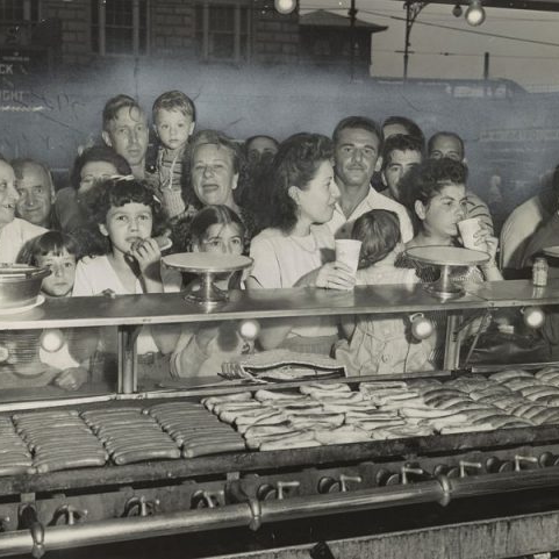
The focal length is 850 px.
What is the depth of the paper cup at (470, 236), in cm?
556.2
